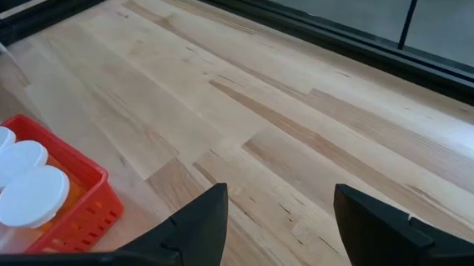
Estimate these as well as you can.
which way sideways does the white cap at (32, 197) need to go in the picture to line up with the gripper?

Right.

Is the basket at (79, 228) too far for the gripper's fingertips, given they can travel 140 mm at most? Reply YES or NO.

YES.

